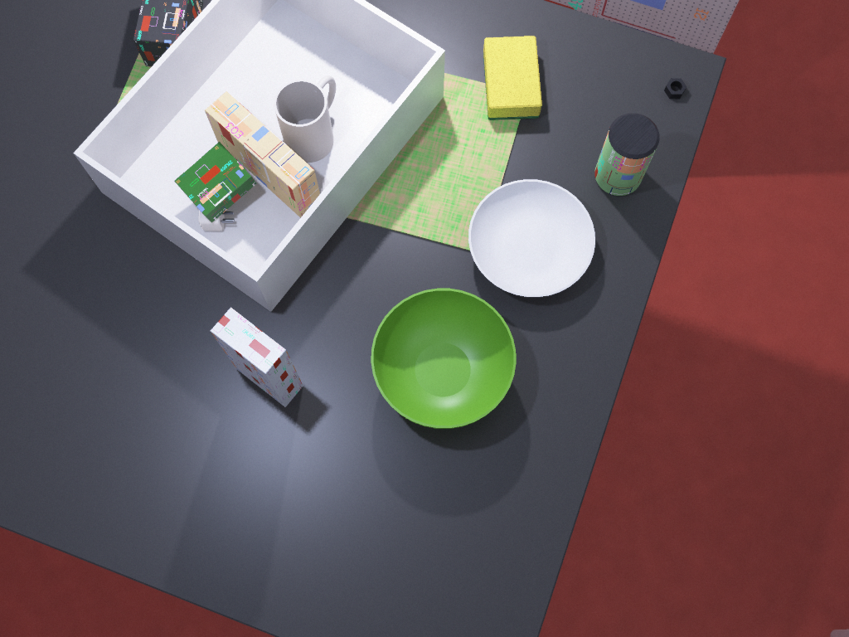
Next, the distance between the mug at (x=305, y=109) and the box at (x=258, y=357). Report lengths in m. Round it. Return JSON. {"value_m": 0.4}
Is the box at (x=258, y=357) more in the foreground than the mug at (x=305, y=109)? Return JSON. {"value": true}
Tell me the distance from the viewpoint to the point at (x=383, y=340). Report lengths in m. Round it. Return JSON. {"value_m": 1.3}
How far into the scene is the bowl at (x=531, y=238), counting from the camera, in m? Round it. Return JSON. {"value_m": 1.4}
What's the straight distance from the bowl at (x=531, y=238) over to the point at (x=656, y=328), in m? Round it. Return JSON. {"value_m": 1.0}
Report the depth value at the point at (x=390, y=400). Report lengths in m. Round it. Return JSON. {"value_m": 1.3}
